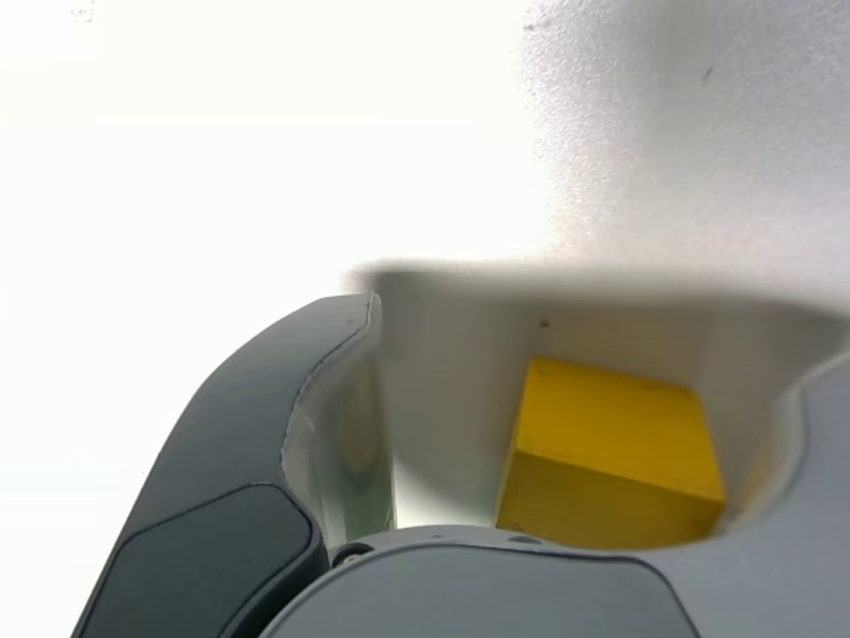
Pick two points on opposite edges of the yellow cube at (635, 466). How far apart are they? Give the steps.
True size ≈ 4.2 cm
Edge pixels: (515, 442), (722, 484)
Size in pixels = √((722 − 515)² + (484 − 442)²) = 211 px
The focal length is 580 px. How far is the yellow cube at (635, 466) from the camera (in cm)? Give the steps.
Distance from the camera = focal length × true size ÷ size in pixels = 580 × 4.2 ÷ 211 = 11.5 cm
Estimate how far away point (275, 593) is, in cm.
6.3
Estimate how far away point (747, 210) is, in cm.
11.6
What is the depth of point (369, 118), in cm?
13.0
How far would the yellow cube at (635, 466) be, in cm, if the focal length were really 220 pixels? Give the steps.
Distance from the camera = focal length × true size ÷ size in pixels = 220 × 4.2 ÷ 211 = 4.4 cm
